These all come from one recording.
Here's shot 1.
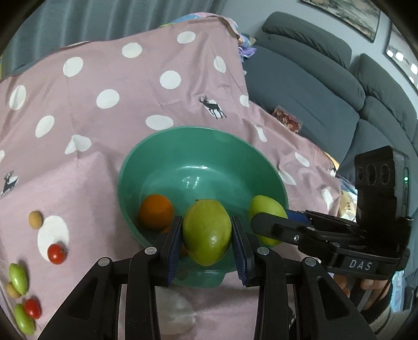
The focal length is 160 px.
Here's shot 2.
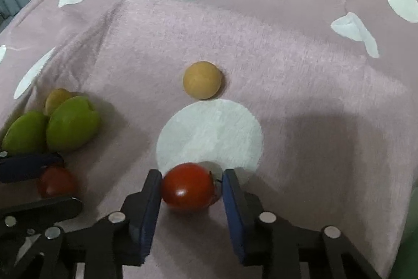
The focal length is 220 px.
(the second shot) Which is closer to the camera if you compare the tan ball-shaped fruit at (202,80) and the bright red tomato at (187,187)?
bright red tomato
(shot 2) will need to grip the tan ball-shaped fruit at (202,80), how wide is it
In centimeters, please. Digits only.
2.9
